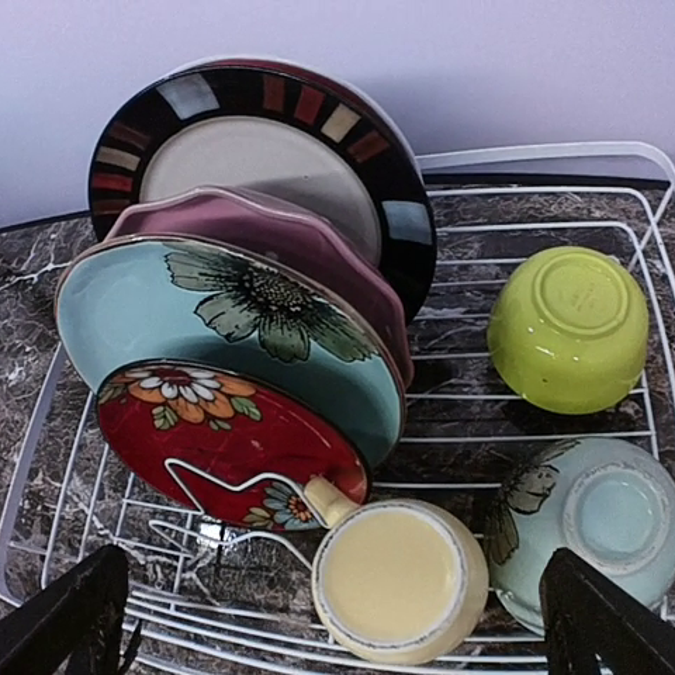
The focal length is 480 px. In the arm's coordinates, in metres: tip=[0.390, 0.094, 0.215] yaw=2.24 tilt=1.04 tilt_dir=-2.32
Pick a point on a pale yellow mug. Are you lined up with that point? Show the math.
Pale yellow mug: pixel (398, 566)
Spot straight below the gripper: (391, 595)
Gap right in the picture ≈ 0.003 m
Gap up in the picture ≈ 0.010 m
Picture right, in the arm's axes = (cos(yaw), sin(yaw)) = (cos(2.24), sin(2.24)) = (-0.620, 0.784)
Picture up, in the arm's axes = (-sin(yaw), cos(yaw)) = (-0.784, -0.620)
Move = gap right · picture right + gap up · picture up = 0.003 · (-0.620, 0.784) + 0.010 · (-0.784, -0.620) = (-0.010, -0.004) m
New position = tip + move = (0.390, 0.094) + (-0.010, -0.004) = (0.380, 0.090) m
Length of the move = √((-0.010)² + (-0.004)²) = 0.011 m
Lined up (within 0.02 m)? 0.011 < 0.02, so yes
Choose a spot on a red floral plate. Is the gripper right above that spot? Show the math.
Red floral plate: pixel (221, 442)
Spot straight below the gripper: (391, 595)
Gap right in the picture ≈ -0.094 m
Gap up in the picture ≈ 0.082 m
Picture right, in the arm's axes = (cos(yaw), sin(yaw)) = (cos(2.24), sin(2.24)) = (-0.620, 0.784)
Picture up, in the arm's axes = (-sin(yaw), cos(yaw)) = (-0.784, -0.620)
Move = gap right · picture right + gap up · picture up = -0.094 · (-0.620, 0.784) + 0.082 · (-0.784, -0.620) = (-0.006, -0.125) m
New position = tip + move = (0.390, 0.094) + (-0.006, -0.125) = (0.384, -0.031) m
Length of the move = √((-0.006)² + (-0.125)²) = 0.125 m
Lined up (within 0.02 m)? 0.125 ≥ 0.02, so no
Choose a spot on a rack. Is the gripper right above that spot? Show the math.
Rack: pixel (221, 594)
Spot straight below the gripper: (391, 595)
Gap right in the picture ≈ -0.137 m
Gap up in the picture ≈ 0.005 m
Picture right, in the arm's axes = (cos(yaw), sin(yaw)) = (cos(2.24), sin(2.24)) = (-0.620, 0.784)
Picture up, in the arm's axes = (-sin(yaw), cos(yaw)) = (-0.784, -0.620)
Move = gap right · picture right + gap up · picture up = -0.137 · (-0.620, 0.784) + 0.005 · (-0.784, -0.620) = (0.081, -0.111) m
New position = tip + move = (0.390, 0.094) + (0.081, -0.111) = (0.471, -0.017) m
Length of the move = √(0.081² + (-0.111)²) = 0.137 m
Lined up (within 0.02 m)? 0.137 ≥ 0.02, so no
